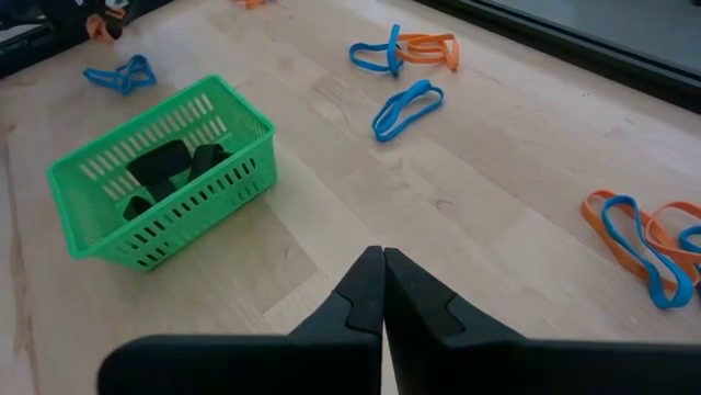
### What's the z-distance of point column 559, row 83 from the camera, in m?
approx. 0.314 metres

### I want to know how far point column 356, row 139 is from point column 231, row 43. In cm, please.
approx. 26.1 centimetres

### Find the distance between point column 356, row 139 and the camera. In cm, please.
approx. 31.3 centimetres

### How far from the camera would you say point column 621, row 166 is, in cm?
approx. 25.3 centimetres

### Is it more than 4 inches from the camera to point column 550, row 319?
yep

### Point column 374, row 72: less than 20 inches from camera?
yep

